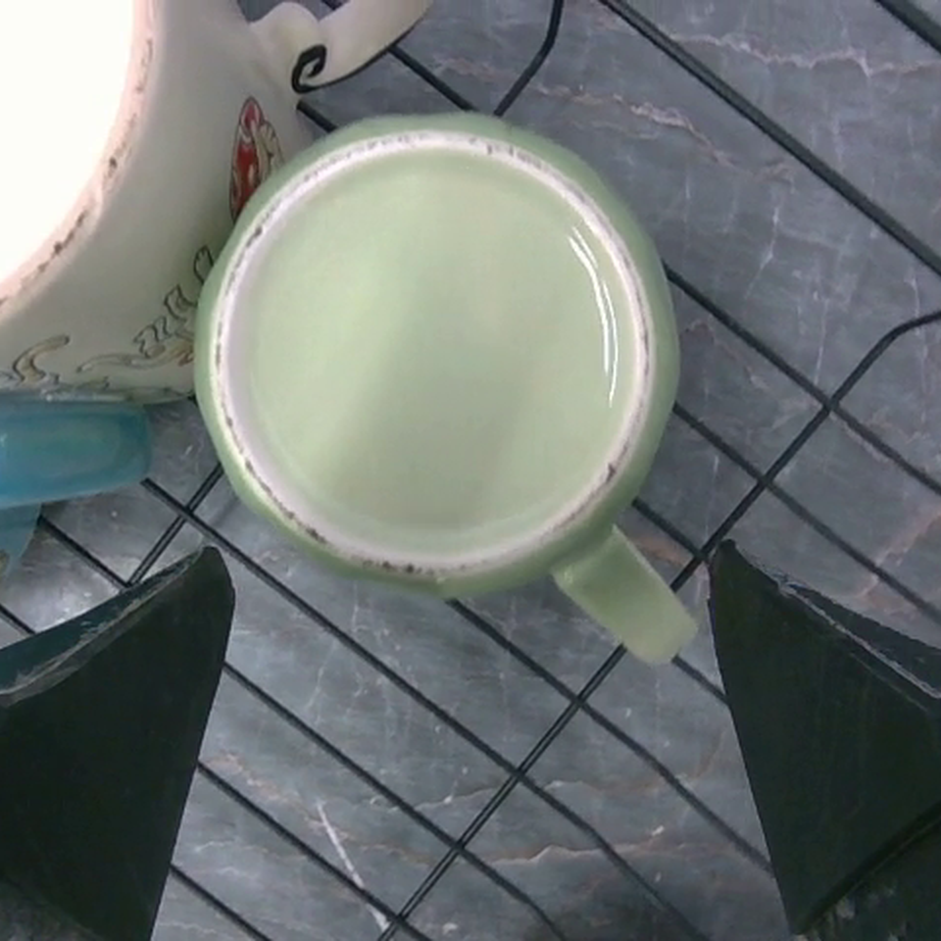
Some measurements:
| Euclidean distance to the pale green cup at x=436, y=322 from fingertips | 4.4 cm. |
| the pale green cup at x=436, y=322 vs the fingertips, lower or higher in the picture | Higher. |
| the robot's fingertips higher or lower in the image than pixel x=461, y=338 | Lower. |
